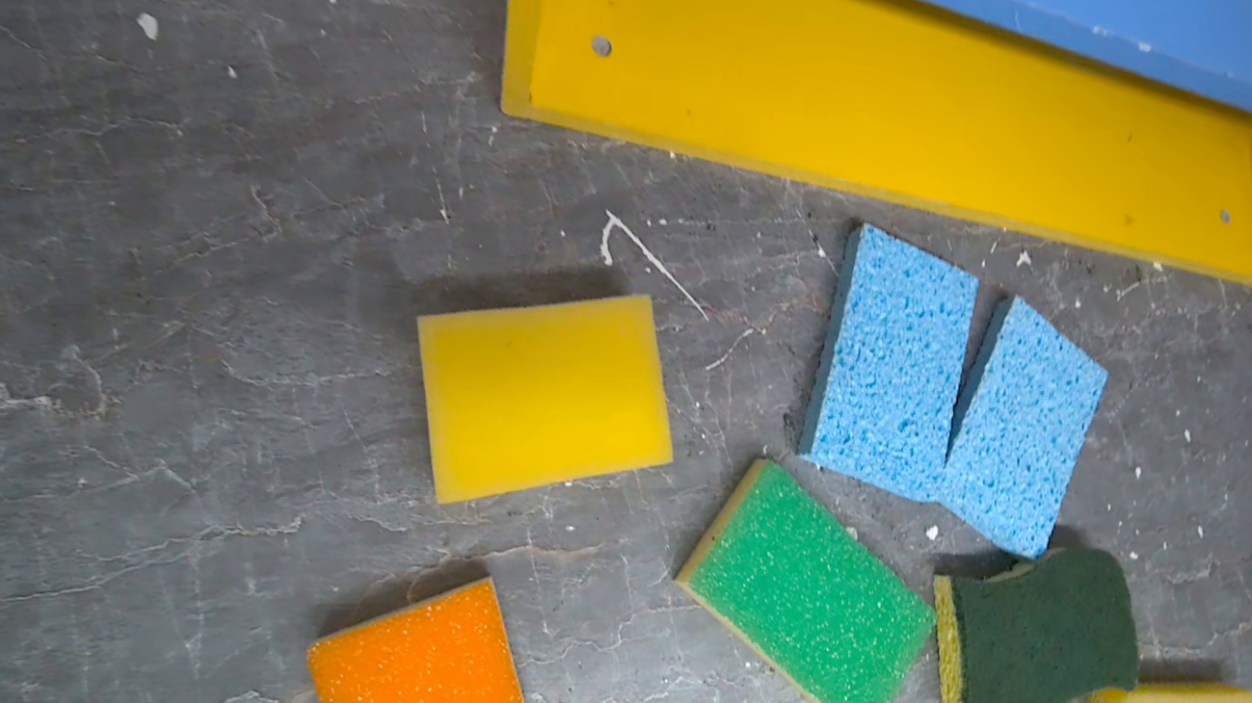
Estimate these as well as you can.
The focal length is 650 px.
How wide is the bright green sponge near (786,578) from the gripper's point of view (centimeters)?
It's about 7 cm across.
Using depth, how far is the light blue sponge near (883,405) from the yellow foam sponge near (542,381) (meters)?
The distance is about 0.17 m.
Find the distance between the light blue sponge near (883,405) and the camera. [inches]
About 13 in.
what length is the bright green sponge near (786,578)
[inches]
Approximately 5 in.
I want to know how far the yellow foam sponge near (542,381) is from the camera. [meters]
Depth: 0.27 m.
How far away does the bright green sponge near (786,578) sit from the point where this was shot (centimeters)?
Somewhere near 30 cm.
